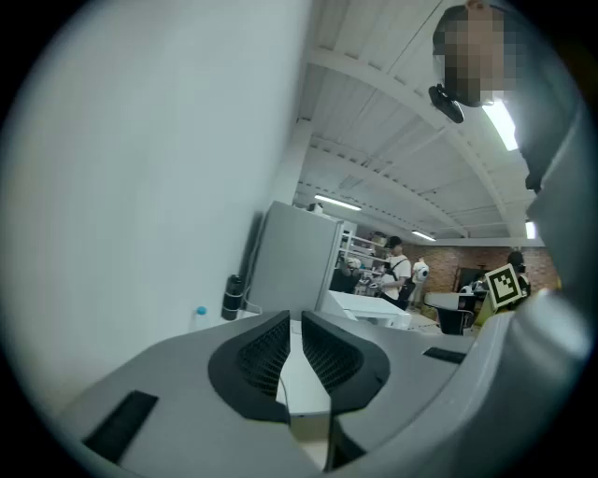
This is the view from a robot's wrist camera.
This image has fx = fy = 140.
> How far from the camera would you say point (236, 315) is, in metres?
Somewhere near 0.689 metres.
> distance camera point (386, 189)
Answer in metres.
Roughly 2.510 metres from the viewpoint.
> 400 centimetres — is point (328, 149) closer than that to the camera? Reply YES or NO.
YES
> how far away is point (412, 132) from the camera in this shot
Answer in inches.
It's about 48.7 inches away.
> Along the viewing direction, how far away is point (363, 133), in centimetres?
Its depth is about 160.7 centimetres.
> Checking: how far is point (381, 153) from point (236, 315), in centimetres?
Straight line: 269.3 centimetres.
